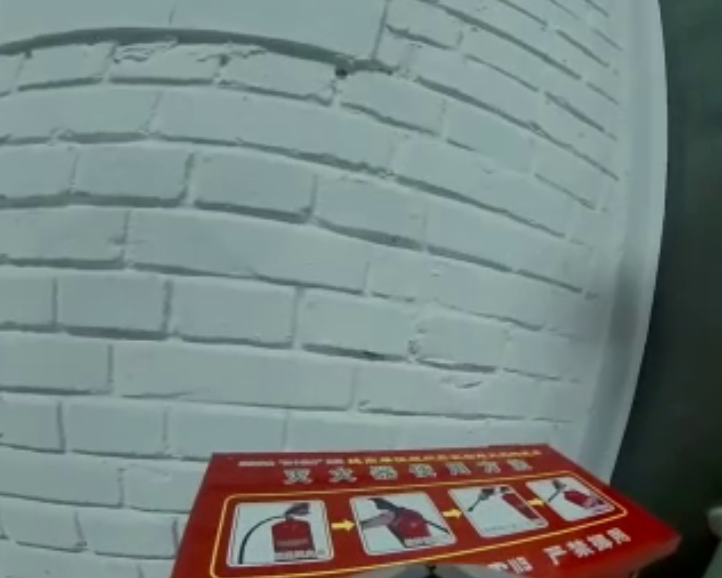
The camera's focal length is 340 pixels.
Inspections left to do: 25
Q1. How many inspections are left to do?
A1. 25 inspections

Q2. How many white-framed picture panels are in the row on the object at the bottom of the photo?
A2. There are four picture panels.

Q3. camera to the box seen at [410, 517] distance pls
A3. Approx. 197 mm

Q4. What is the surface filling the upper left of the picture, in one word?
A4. Wall

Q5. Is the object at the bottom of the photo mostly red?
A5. Yes, it's mostly red.

